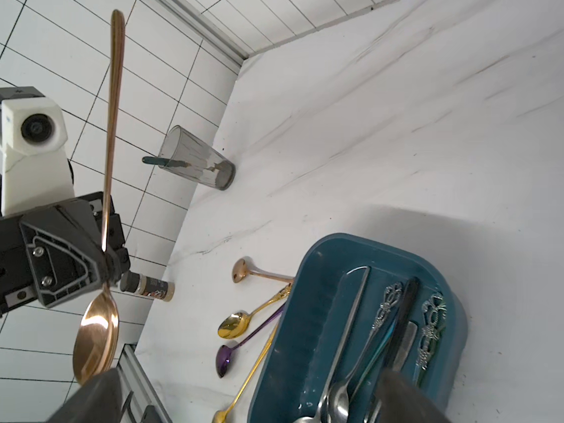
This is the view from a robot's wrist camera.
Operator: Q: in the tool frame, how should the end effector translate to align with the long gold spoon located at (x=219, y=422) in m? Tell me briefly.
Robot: About 0.042 m left and 0.385 m down.
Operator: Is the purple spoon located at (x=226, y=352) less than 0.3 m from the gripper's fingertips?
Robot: No
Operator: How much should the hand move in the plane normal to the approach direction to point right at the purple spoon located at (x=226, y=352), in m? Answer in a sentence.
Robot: It's 0.035 m left and 0.331 m down.
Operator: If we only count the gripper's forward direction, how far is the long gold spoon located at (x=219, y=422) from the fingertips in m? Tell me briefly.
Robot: About 0.228 m.
